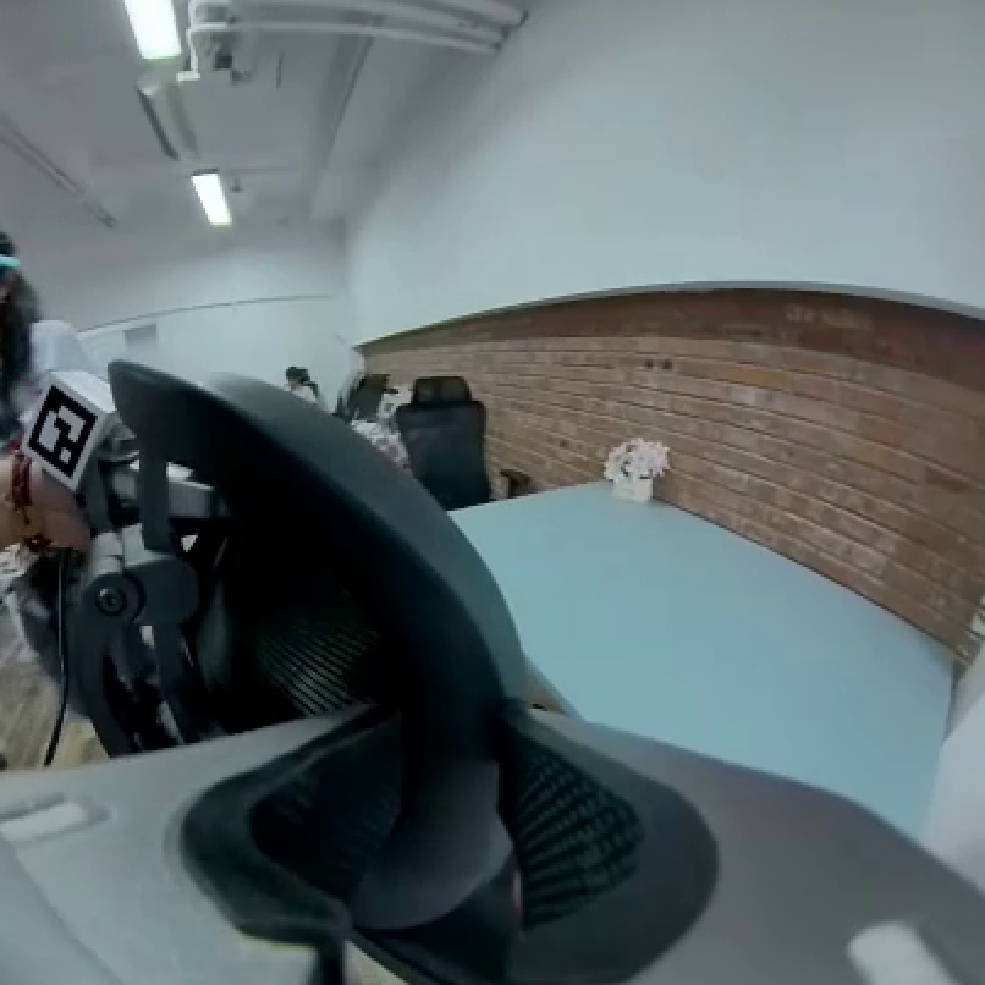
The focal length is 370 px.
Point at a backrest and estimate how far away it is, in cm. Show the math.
Position in the image: (441, 426)
Edge pixels: (406, 445), (484, 440)
Apparent size = sqrt((484 - 406)^2 + (445 - 440)^2) = 78 px
True size: about 45.6 cm
Distance = focal length * true size / apparent size = 370 * 45.6 / 78 = 216.3 cm
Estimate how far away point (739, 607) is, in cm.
66.9
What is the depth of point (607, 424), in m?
1.330
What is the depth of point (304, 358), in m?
4.538
